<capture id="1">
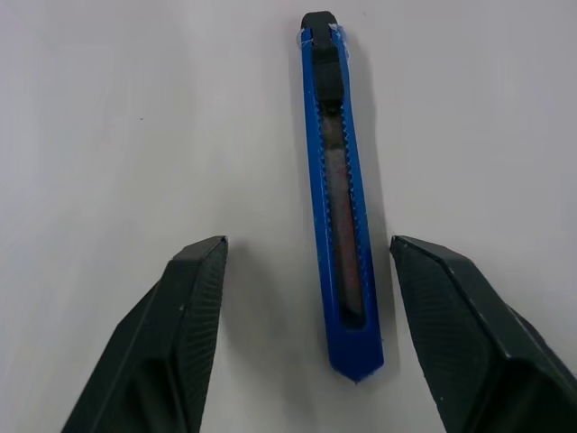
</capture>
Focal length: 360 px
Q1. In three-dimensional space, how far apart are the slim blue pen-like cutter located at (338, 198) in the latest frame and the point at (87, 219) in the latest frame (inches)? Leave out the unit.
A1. 3.1

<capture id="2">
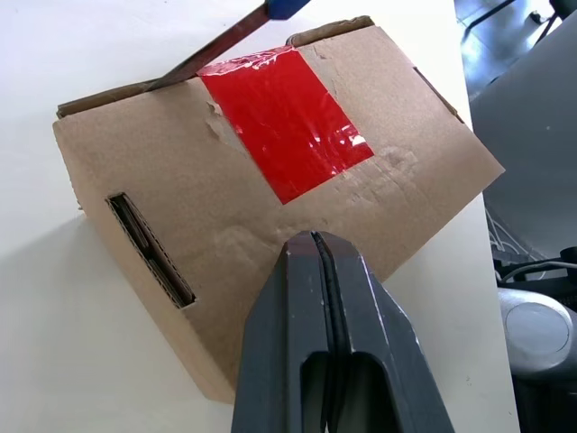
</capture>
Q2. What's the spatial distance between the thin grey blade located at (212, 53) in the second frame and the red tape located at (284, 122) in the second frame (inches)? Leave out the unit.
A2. 1.2

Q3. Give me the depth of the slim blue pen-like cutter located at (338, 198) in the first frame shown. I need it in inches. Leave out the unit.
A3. 4.0

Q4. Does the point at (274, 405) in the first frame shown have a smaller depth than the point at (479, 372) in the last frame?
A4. yep

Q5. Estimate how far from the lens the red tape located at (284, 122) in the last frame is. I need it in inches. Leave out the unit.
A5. 4.6

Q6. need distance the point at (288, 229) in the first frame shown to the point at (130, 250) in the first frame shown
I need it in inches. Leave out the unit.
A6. 1.9

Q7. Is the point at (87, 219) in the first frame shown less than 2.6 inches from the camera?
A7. nope

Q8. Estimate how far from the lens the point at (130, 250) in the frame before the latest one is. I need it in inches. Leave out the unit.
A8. 4.3

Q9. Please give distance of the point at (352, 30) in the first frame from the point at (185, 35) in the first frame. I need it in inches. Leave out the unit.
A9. 2.3

